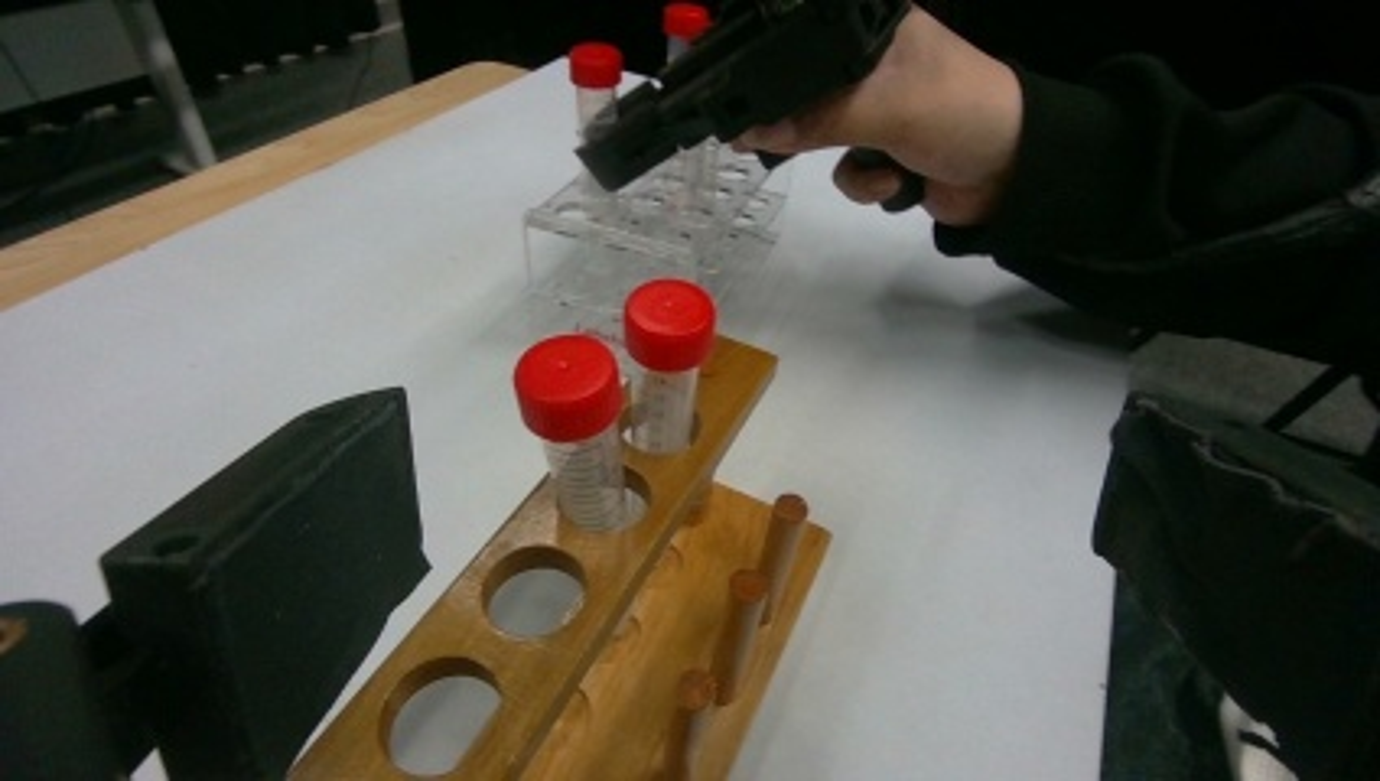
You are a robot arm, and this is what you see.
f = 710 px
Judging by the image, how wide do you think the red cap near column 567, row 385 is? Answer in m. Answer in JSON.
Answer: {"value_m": 0.02}
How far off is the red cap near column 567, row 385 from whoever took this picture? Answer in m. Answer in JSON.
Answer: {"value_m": 0.14}
